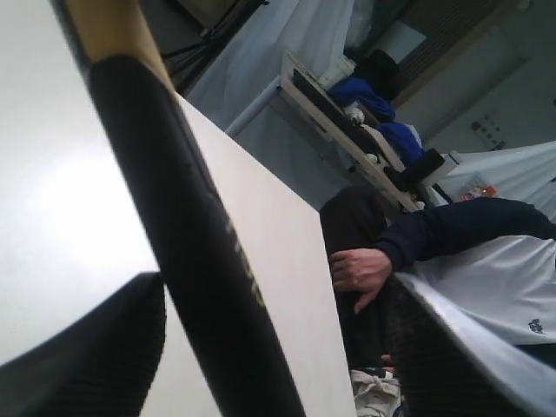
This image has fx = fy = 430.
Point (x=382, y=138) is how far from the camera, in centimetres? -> I'd estimate 159.0 cm.
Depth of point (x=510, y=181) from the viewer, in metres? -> 2.154 m, roughly.
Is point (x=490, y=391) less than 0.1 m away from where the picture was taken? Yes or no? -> Yes.
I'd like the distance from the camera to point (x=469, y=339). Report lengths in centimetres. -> Roughly 8.3 cm.
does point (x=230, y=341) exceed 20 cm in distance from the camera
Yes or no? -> No.
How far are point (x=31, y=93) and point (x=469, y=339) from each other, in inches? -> About 15.2 in apart.
